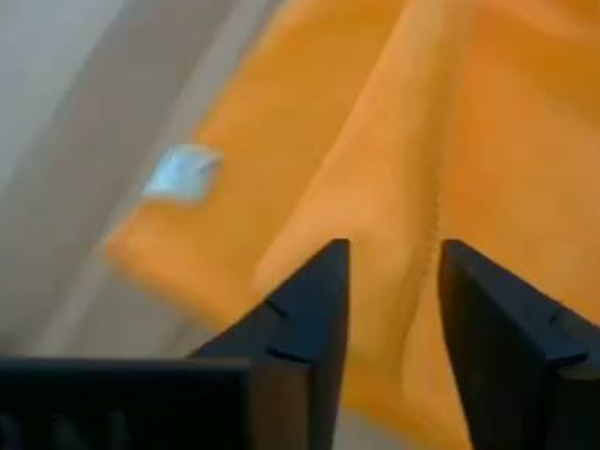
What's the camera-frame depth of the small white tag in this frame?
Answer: Approx. 189mm
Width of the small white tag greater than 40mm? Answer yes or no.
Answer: No
